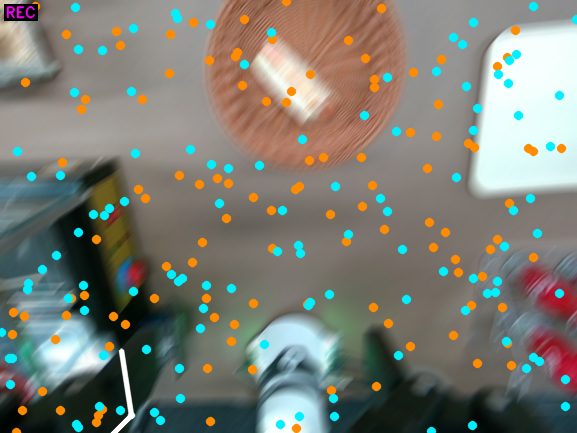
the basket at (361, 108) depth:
22.4 in.
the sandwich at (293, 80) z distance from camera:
18.8 in.
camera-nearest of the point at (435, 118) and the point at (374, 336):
The point at (374, 336).
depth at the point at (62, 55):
22.0 in.
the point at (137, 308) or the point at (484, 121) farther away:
The point at (137, 308).
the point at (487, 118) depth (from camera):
23.1 in.
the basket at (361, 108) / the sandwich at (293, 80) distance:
5.6 in.
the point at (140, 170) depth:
25.0 in.
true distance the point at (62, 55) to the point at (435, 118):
24.4 in.
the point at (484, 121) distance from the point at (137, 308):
28.6 in.
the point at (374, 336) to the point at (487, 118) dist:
23.0 in.
